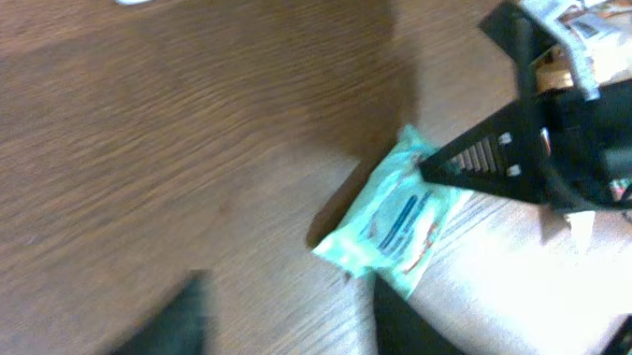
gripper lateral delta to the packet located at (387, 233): Right: 2.9 in.
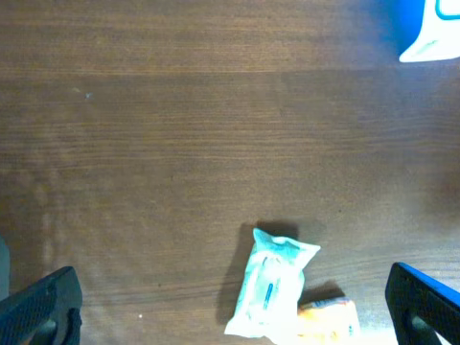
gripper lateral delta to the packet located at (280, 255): Right: 2.0 in.
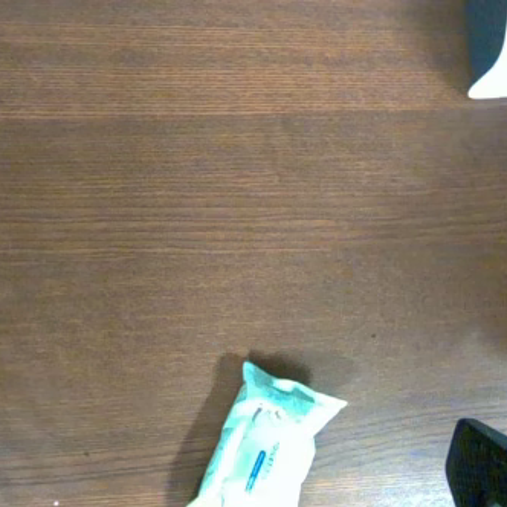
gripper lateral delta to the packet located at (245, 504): Right: 1.0 in.
